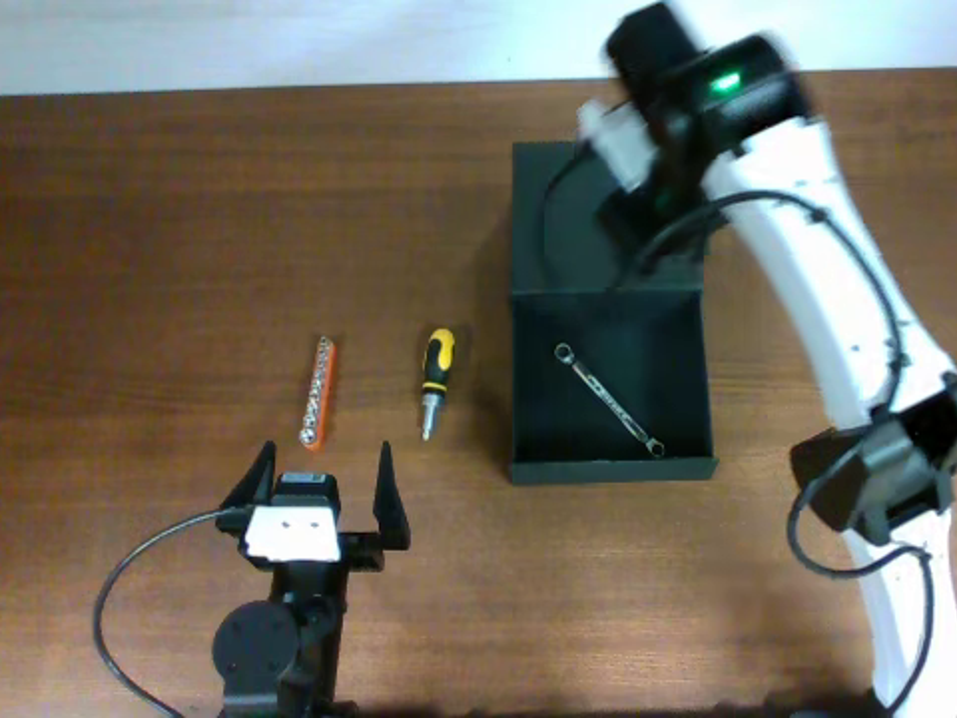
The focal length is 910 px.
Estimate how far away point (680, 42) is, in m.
0.60
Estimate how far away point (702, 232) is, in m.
0.71
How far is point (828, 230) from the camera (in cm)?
52.3
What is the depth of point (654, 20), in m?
0.60
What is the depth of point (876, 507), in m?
0.57
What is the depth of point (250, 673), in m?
0.59
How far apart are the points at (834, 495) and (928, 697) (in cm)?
20.3
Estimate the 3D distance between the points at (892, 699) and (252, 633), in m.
0.46
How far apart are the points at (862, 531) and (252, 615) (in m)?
0.40
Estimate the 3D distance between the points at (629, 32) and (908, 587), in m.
0.42
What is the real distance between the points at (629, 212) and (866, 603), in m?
0.34
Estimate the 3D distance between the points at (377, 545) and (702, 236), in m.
0.36
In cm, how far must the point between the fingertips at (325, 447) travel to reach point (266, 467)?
5.2
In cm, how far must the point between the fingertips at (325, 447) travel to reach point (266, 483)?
5.7
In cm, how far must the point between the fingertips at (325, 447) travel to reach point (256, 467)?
5.8
